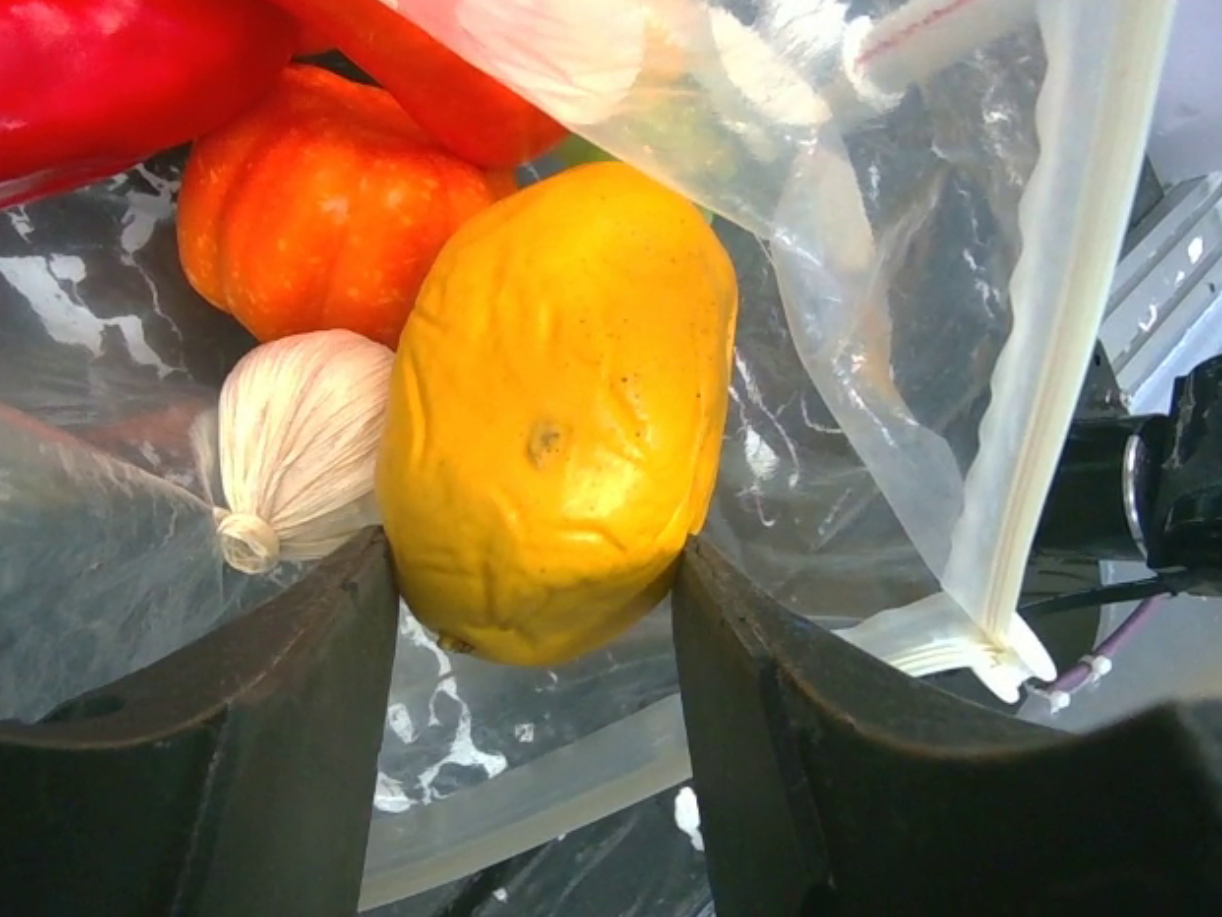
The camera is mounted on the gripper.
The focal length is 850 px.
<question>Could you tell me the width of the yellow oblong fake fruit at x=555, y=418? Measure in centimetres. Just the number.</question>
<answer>5.2</answer>
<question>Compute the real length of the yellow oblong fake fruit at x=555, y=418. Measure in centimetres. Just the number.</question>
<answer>8.0</answer>
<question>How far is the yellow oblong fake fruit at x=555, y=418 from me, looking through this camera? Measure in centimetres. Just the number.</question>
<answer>11.9</answer>
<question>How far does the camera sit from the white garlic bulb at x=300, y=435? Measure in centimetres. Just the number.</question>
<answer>14.7</answer>
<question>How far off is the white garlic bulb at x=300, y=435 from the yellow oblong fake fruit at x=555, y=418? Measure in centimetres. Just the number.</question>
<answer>5.2</answer>
